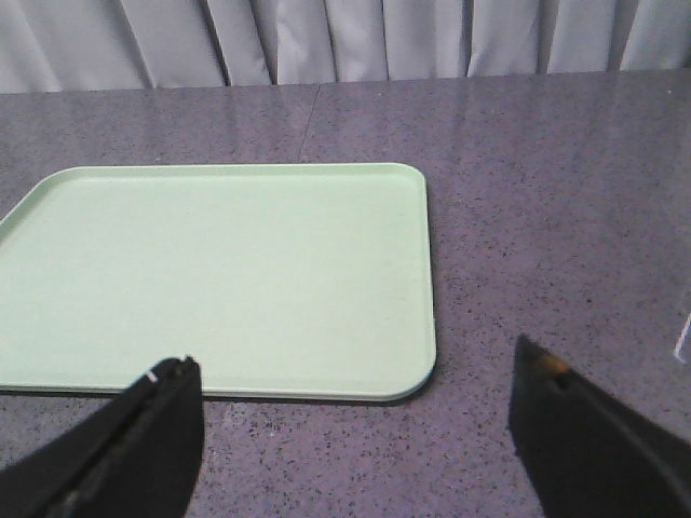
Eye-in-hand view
[request] Estimate the distance from the camera to the spot at (324, 491).
[reply] 28.0 cm
[request] Estimate the distance from the camera to the spot at (301, 52).
[reply] 70.0 cm
[request] Estimate the distance from the camera to the spot at (395, 441).
[reply] 29.9 cm
[request] Estimate the distance from the camera to the spot at (347, 149).
[reply] 56.7 cm
[request] Estimate the distance from the camera to the spot at (491, 250).
[reply] 42.0 cm
[request] Estimate the distance from the camera to the spot at (326, 455).
[reply] 29.5 cm
[request] Depth of the spot at (393, 284) from the viewer?
[reply] 39.5 cm
[request] What distance separates the spot at (491, 250) from the spot at (395, 441)?
[reply] 18.4 cm
